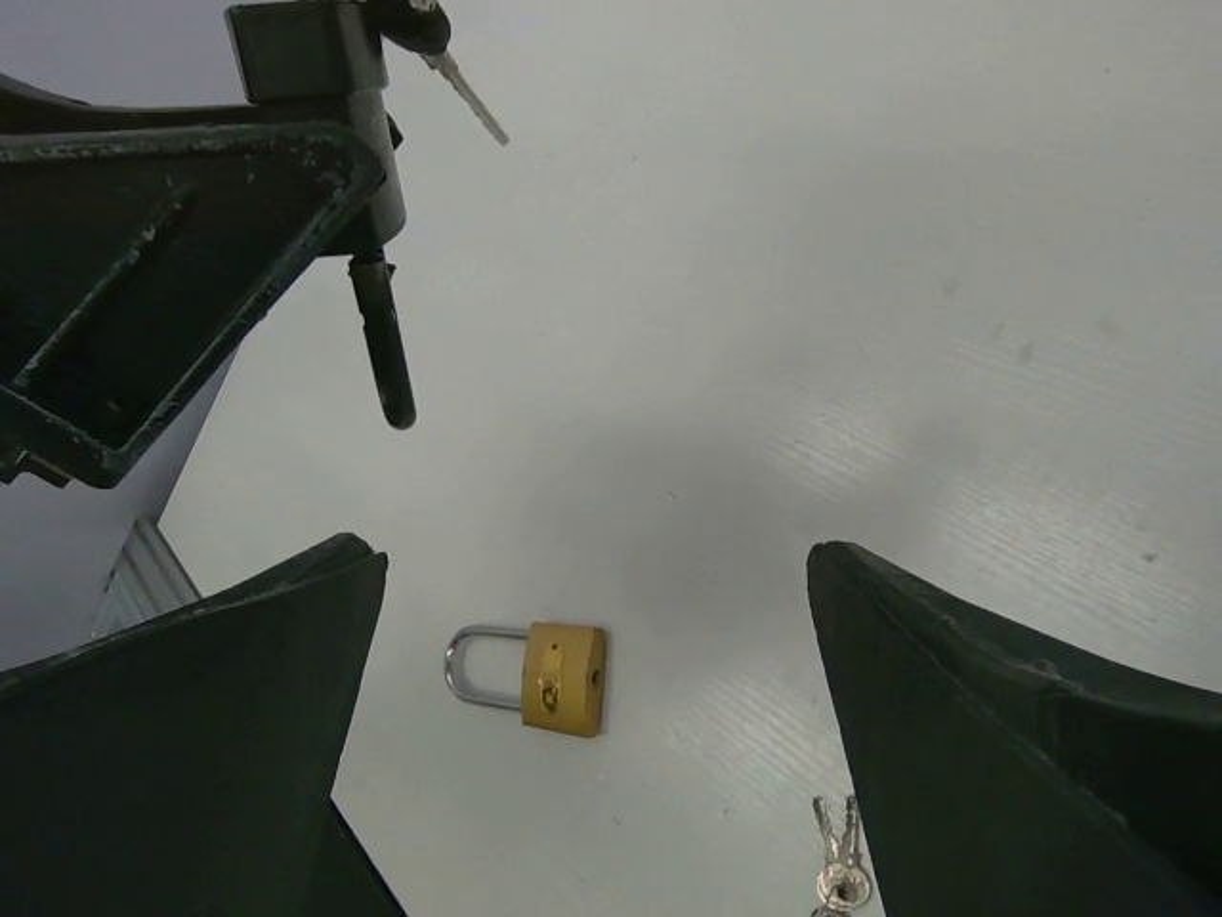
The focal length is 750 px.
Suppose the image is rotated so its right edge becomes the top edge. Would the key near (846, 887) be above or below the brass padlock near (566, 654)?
Above
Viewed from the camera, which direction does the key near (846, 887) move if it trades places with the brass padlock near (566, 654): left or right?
Left
